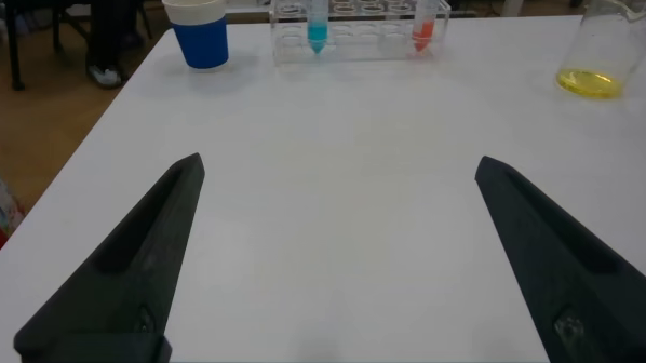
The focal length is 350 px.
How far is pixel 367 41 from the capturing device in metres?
0.506

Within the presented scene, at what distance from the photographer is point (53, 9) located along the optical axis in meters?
1.917

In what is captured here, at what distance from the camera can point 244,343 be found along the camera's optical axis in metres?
0.218

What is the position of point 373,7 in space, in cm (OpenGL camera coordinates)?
(7.2, 25.1, -50.2)

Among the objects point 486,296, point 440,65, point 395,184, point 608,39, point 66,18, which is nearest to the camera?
point 486,296

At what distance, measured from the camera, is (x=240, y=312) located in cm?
23.2

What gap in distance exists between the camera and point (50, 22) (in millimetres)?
2613

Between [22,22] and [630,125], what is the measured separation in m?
3.449

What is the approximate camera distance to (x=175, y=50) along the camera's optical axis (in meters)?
0.528

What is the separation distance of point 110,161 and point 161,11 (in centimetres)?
307.9

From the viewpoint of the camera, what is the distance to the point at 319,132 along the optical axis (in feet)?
1.239

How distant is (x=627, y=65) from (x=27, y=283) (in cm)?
61.4

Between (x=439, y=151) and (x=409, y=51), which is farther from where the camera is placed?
(x=409, y=51)

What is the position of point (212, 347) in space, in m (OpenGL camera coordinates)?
(-0.069, -0.104, -0.216)

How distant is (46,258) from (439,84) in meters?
0.449

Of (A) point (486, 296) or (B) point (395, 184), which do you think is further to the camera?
(B) point (395, 184)

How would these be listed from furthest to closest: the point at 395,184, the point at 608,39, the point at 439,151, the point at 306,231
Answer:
the point at 608,39 > the point at 439,151 > the point at 395,184 > the point at 306,231

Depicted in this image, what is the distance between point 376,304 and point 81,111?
1999mm

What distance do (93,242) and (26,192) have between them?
1.421 m

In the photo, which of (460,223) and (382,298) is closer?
(382,298)

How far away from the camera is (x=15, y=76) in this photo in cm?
187.7

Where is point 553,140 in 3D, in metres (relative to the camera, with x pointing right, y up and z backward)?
(0.241, 0.042, -0.369)

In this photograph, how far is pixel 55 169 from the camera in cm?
141.3
